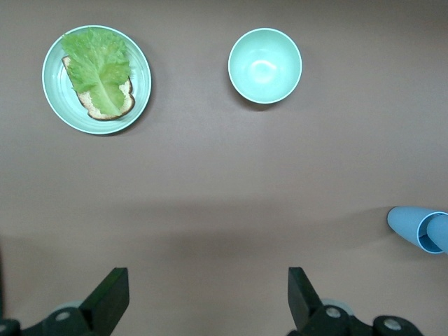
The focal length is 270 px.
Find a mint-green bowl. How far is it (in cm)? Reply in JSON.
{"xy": [264, 59], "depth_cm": 52.4}
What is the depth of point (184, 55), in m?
0.527
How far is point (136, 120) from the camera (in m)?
0.535
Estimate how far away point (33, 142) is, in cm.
52.8
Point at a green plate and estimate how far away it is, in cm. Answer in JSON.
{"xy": [61, 96], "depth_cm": 50.9}
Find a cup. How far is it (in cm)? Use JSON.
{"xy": [409, 220], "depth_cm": 51.2}
